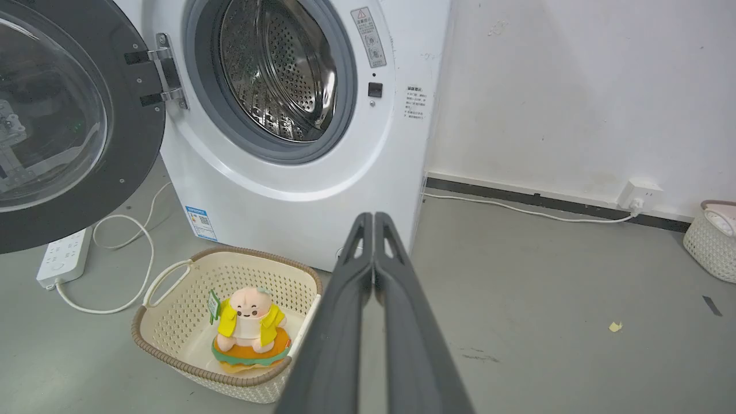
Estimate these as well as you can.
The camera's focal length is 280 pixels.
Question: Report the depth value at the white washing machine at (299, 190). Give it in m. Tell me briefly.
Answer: 0.606m.

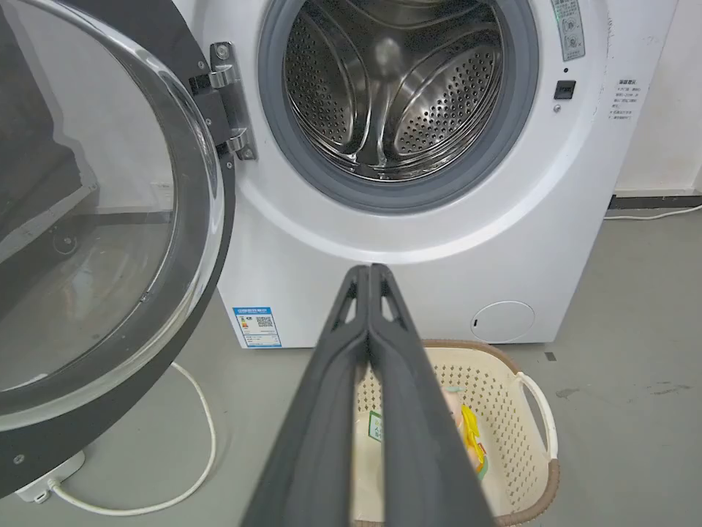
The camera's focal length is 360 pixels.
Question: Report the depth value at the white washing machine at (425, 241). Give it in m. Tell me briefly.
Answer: 0.551m.

